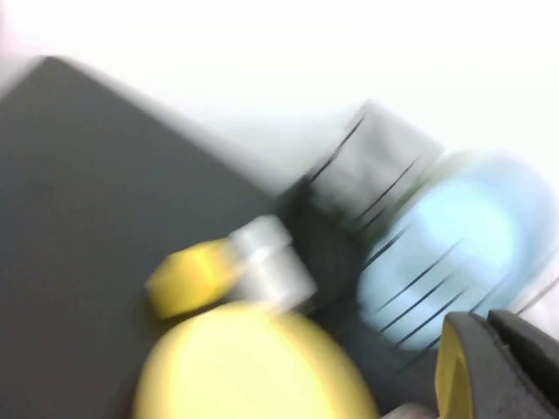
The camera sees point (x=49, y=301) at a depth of 362 millimeters.
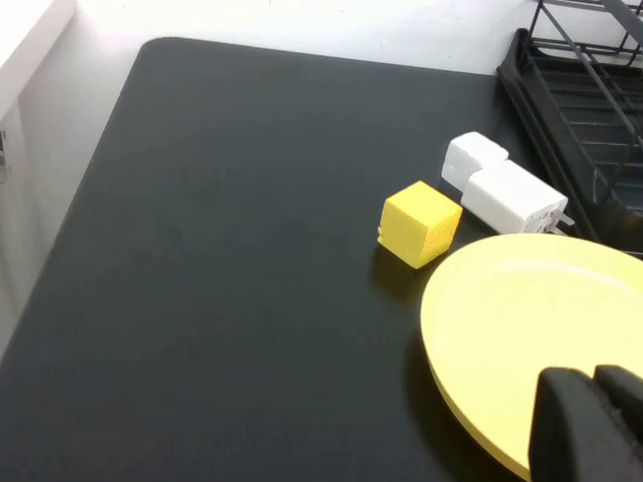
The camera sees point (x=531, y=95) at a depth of 602 millimeters.
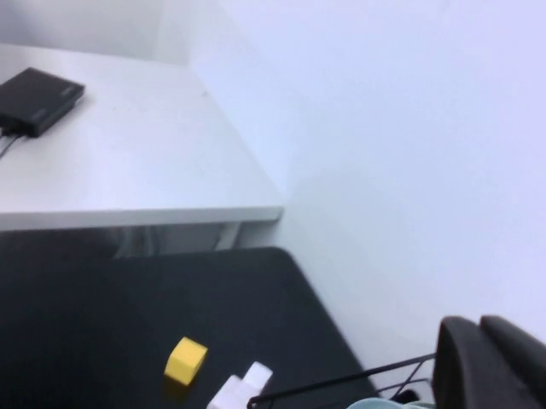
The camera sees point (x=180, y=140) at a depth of 1077 millimeters.
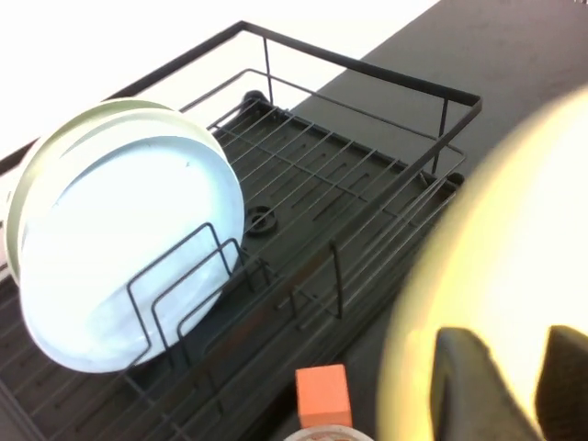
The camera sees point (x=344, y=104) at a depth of 717 millimeters.
